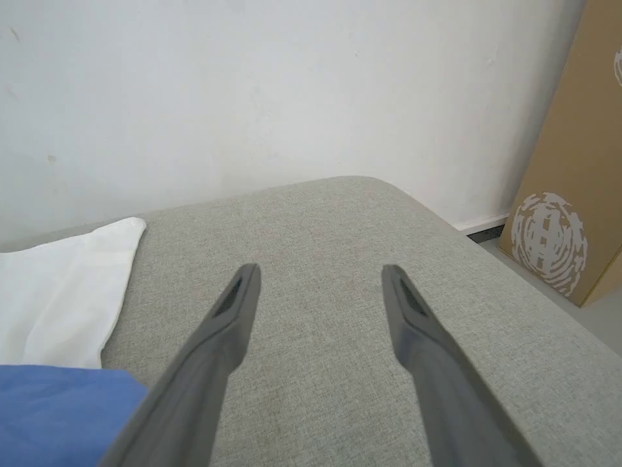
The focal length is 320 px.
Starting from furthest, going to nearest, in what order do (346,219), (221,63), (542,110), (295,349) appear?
1. (542,110)
2. (221,63)
3. (346,219)
4. (295,349)

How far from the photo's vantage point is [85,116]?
0.39 m

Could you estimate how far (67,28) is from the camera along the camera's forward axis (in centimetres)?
33.8

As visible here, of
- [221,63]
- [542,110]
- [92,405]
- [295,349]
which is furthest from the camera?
[542,110]

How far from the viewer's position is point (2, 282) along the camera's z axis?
0.26 meters

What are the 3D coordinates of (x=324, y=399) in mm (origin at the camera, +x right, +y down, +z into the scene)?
(8, 95, 182)

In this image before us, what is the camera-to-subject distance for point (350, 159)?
1.873 ft

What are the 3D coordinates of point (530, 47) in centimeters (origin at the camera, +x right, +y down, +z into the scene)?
(41.3, -35.0, 56.6)

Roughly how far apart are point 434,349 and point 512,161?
0.81 m

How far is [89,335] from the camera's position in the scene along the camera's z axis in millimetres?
214

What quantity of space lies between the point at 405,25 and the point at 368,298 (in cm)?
43.8

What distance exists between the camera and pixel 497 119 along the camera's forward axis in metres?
0.64

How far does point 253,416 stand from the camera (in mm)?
175

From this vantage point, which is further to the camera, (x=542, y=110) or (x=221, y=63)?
(x=542, y=110)

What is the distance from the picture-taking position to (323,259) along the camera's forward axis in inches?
11.20

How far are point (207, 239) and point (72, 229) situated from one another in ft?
0.65

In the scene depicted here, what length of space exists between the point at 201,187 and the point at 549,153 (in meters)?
0.69

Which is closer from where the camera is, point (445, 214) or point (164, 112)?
point (164, 112)

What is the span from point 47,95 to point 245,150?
9.51 inches

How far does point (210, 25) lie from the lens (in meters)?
0.38

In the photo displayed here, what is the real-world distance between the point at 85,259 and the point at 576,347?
1.313ft

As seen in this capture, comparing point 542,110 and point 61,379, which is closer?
point 61,379

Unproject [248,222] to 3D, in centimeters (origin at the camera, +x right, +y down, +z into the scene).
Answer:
(-6.6, -1.2, 34.2)
